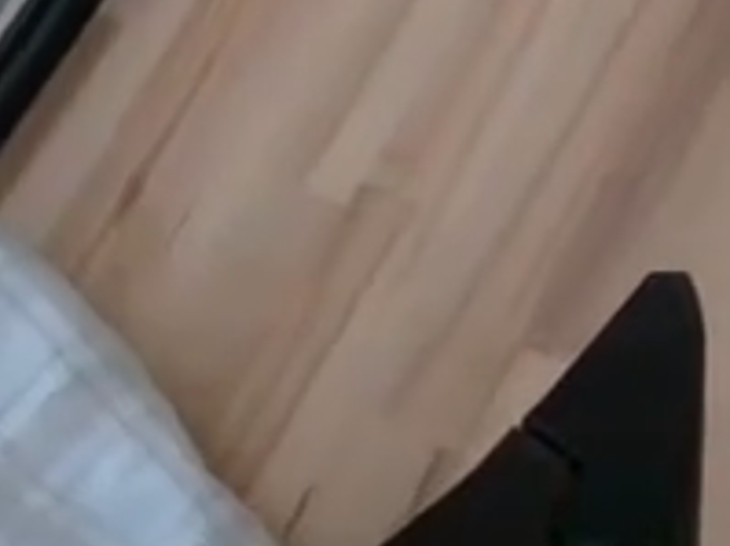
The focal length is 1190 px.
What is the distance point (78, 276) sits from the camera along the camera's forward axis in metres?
0.547

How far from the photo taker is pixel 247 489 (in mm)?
510

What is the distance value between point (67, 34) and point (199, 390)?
17.7cm

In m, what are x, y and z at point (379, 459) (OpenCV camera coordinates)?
(0.008, 0.074, 0.499)

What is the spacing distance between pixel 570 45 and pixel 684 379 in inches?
17.82

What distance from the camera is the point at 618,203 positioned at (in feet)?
1.627

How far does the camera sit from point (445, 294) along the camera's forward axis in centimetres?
50.6

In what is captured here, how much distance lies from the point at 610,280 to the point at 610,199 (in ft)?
0.114

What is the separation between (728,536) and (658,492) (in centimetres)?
42.2

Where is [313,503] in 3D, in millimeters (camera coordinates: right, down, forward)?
(-17, 91, 503)

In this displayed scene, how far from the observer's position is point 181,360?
20.82 inches

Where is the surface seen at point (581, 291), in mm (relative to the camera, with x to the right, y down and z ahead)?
(90, 8, 492)

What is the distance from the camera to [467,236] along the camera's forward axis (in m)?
0.509

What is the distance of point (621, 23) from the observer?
512mm

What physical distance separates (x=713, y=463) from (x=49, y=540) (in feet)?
0.823

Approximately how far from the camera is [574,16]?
518 millimetres

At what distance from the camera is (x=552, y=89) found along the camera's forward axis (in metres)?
0.513
